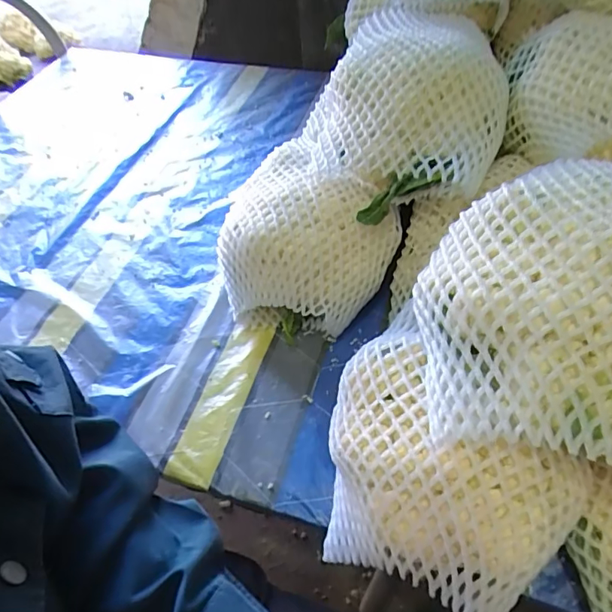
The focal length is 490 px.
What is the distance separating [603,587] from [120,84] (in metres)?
0.916

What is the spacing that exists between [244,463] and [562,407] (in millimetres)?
282

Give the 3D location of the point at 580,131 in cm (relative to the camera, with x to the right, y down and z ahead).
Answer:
(23.9, -15.3, 42.5)

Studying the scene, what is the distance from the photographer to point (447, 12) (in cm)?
55.5

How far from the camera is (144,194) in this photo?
2.291 feet

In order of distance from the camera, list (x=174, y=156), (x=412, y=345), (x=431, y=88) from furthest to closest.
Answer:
(x=174, y=156)
(x=431, y=88)
(x=412, y=345)

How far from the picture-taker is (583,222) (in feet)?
1.017

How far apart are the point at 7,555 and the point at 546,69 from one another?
1.798 feet

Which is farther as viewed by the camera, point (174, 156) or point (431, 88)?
point (174, 156)

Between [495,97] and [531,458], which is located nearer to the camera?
[531,458]

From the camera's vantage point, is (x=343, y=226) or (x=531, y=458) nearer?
(x=531, y=458)

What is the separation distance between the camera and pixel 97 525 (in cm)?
30.9

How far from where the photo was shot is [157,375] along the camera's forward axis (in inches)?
20.32

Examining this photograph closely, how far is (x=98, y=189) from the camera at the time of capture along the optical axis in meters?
0.697

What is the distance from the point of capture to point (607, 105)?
0.417m

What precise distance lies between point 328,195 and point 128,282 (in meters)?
0.278

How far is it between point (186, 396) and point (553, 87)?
0.457m

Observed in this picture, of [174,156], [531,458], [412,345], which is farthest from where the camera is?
[174,156]

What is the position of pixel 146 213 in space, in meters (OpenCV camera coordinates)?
(-0.221, -0.129, 0.674)

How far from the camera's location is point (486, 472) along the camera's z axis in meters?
0.321

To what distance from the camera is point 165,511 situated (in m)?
0.359

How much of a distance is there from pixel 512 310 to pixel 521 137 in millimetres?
259

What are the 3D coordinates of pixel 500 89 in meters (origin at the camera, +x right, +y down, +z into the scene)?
(0.185, -0.206, 0.463)
